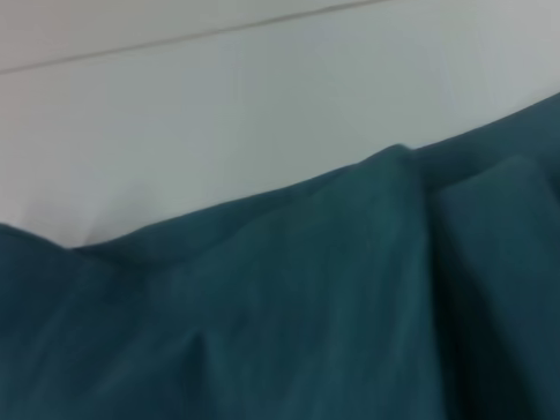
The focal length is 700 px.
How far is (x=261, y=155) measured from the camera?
322mm

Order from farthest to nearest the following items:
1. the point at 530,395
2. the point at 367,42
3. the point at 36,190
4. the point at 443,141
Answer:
the point at 36,190 → the point at 367,42 → the point at 443,141 → the point at 530,395

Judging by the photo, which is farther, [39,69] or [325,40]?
[39,69]

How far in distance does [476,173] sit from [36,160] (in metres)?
0.25

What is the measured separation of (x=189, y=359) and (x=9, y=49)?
0.28m

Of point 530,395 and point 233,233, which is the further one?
point 233,233

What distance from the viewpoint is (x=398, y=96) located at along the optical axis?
0.978 feet

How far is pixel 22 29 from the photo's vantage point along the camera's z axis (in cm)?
46.7

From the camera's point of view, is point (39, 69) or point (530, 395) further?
point (39, 69)

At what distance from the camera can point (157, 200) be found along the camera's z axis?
342 mm

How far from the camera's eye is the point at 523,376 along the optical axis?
21.5 cm

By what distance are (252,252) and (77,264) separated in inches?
3.45

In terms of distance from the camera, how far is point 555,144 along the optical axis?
250mm

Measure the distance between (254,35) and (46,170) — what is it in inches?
5.44

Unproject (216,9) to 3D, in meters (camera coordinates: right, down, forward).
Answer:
(-0.034, -0.107, 0.381)

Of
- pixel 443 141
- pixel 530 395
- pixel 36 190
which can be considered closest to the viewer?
pixel 530 395

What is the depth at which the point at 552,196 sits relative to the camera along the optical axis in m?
0.24

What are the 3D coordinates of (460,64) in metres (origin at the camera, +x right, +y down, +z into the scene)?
(0.074, -0.060, 0.290)

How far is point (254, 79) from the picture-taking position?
1.131 ft

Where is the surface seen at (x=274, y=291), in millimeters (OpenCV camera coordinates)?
(-2, 32, 277)

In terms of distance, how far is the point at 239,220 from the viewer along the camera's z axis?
307 millimetres

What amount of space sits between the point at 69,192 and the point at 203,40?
0.350 ft

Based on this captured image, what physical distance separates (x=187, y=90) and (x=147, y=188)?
0.06 metres
